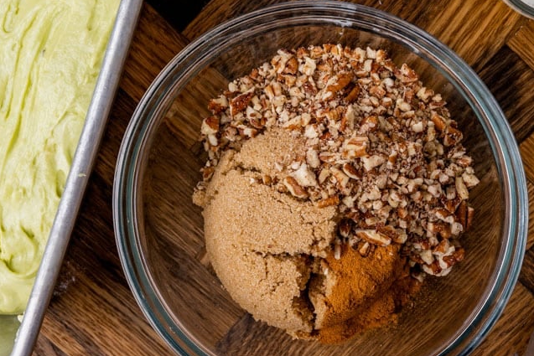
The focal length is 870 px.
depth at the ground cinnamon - 0.339 m
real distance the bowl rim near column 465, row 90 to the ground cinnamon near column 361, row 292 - 0.101 m
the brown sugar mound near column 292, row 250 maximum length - 0.087 m
